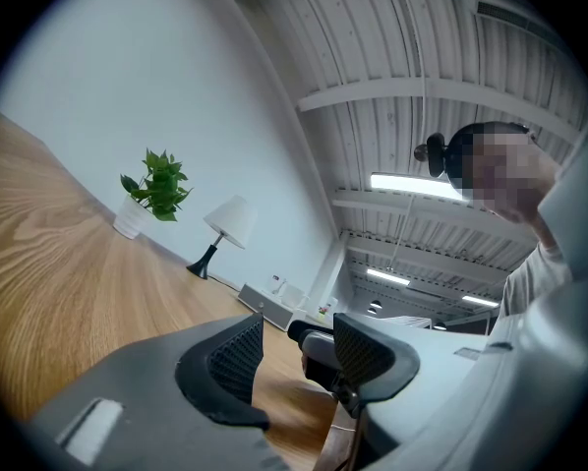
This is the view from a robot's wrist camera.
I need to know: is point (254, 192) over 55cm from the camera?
yes
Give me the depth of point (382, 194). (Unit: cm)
193.8cm
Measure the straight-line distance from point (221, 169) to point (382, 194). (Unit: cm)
205.1cm
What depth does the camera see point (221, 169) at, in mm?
921mm
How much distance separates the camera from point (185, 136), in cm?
66.1cm
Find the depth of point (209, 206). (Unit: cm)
89.9cm
